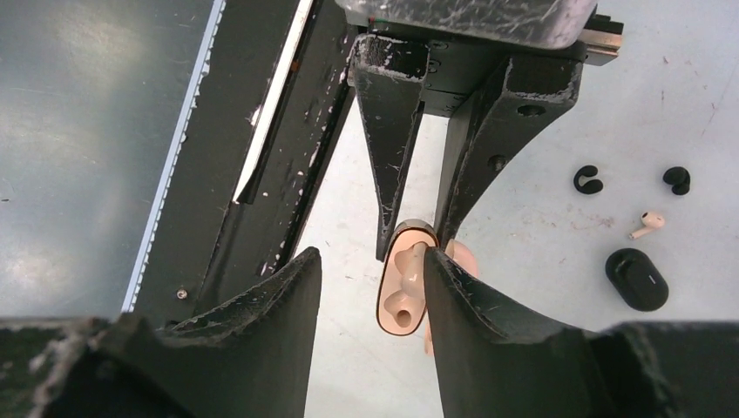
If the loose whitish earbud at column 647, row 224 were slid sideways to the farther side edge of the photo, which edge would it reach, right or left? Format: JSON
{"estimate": "left"}
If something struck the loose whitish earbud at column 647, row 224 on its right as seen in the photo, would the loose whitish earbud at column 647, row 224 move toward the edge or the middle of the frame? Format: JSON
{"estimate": "the middle"}
